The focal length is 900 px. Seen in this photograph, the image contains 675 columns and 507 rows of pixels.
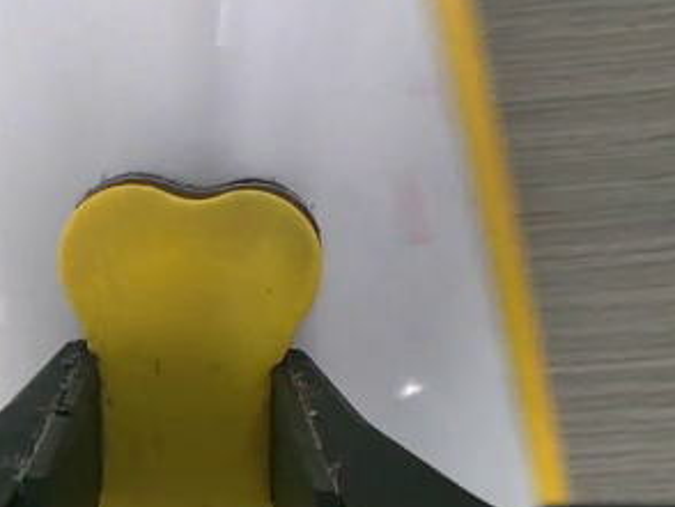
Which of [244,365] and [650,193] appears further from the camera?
[650,193]

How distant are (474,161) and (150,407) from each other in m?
0.115

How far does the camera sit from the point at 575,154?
0.226m

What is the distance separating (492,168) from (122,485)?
0.124 metres

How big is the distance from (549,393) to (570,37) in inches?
3.41

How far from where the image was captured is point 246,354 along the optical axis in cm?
12.7

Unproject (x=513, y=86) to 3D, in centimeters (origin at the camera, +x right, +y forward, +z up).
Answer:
(4.2, 22.9, 4.1)

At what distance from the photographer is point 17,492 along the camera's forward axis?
0.081 metres

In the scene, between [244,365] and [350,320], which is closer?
[244,365]

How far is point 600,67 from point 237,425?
14.4cm

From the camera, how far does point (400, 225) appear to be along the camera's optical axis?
0.212 meters

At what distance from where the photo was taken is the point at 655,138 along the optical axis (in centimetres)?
22.6

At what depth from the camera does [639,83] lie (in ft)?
0.750

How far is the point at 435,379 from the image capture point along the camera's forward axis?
21.3 centimetres

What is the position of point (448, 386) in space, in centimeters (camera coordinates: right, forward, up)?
(2.5, 21.3, -3.1)

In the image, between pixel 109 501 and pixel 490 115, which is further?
pixel 490 115

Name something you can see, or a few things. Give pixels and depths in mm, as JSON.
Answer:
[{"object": "yellow eraser", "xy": [187, 267], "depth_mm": 124}]

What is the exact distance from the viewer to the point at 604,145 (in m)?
0.226
